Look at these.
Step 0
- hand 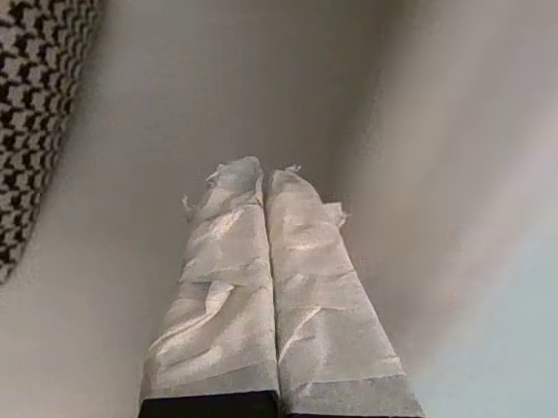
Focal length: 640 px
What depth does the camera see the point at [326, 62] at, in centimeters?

69.2

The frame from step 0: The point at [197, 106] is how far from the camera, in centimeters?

60.6

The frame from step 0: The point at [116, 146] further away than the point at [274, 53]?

no

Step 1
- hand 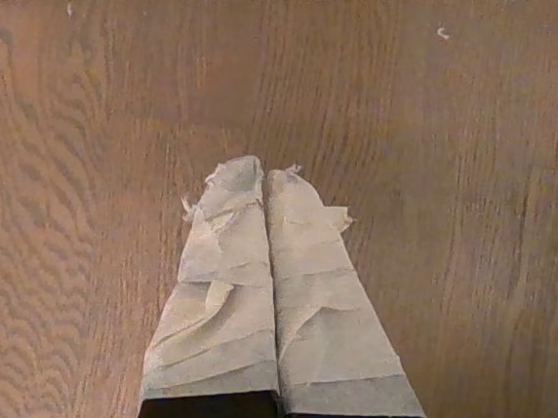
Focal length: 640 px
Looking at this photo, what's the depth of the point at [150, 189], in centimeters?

57.8

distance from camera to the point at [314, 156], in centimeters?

59.3

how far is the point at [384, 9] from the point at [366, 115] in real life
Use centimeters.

10.0

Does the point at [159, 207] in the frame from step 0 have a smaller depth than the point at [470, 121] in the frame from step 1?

yes

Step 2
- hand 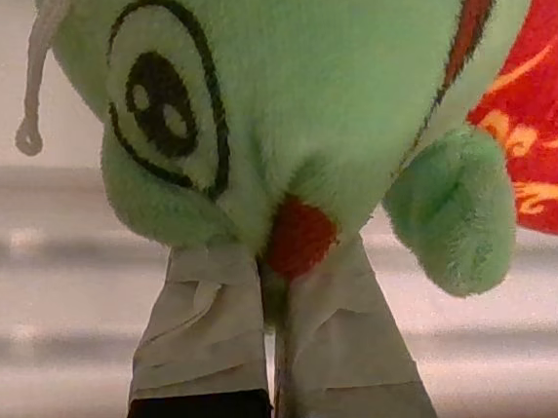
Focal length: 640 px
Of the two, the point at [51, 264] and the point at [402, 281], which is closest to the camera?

point at [51, 264]

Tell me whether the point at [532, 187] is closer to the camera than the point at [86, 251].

yes

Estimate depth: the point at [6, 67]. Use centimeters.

24.5

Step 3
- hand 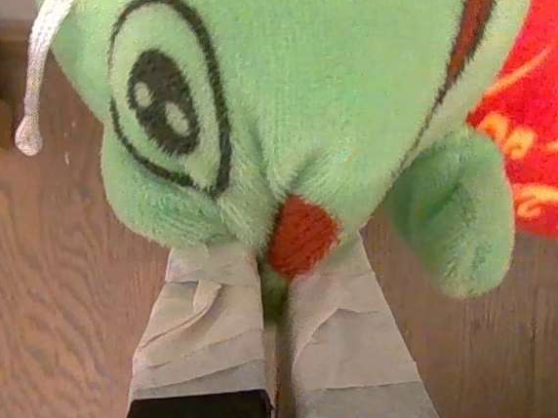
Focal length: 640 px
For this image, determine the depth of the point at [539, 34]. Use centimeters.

12.4

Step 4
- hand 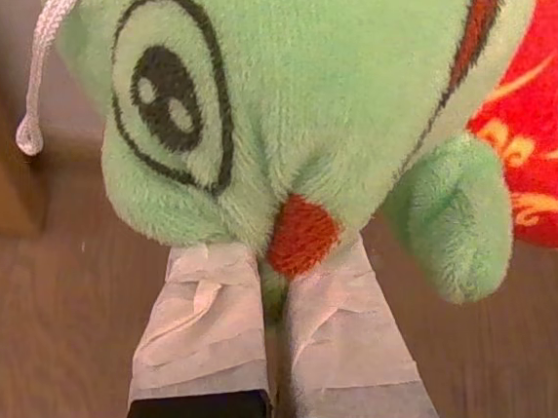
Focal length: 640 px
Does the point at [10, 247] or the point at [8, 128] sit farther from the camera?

point at [10, 247]

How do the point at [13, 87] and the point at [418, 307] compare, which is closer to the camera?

point at [13, 87]

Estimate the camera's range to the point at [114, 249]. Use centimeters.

73.2

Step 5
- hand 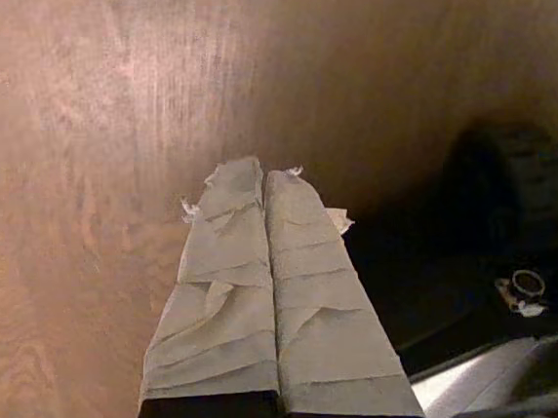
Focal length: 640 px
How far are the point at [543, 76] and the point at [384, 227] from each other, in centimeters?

21.2

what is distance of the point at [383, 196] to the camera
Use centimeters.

68.0

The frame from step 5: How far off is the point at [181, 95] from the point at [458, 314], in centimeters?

27.5

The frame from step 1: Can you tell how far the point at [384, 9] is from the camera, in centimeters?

60.0

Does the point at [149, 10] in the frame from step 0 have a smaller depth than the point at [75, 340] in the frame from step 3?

no

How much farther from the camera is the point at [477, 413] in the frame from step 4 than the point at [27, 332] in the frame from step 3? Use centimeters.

13.5

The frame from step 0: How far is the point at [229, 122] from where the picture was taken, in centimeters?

59.8

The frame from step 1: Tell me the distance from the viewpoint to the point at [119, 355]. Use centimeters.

57.7

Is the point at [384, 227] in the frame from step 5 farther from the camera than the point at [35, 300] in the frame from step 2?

yes

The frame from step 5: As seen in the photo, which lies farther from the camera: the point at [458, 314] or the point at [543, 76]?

point at [543, 76]

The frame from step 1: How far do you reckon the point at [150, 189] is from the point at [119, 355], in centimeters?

15.7

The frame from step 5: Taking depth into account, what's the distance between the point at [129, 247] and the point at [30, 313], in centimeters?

14.1

